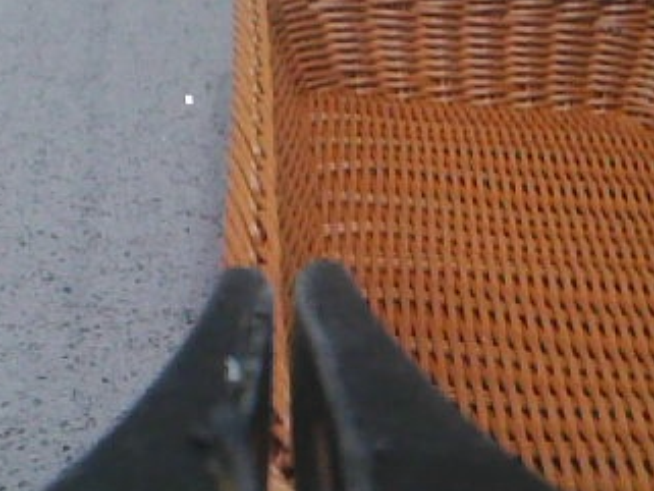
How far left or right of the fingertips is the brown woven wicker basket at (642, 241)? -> Right by 14.3 cm.
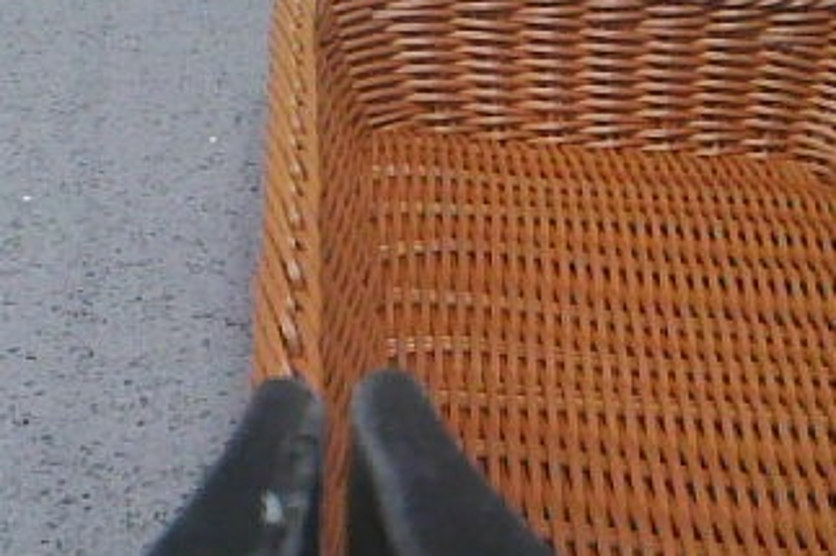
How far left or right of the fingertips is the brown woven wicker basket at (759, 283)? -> Right by 13.7 cm.
